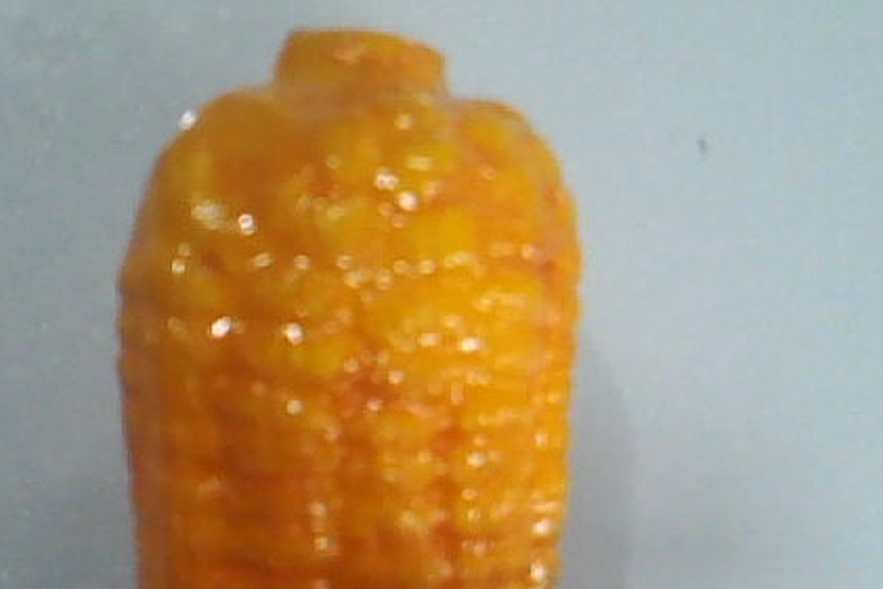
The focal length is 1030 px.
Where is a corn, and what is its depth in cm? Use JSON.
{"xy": [351, 273], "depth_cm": 7.8}
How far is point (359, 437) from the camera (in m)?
0.080
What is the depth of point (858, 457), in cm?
13.7
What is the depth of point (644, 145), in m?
0.132
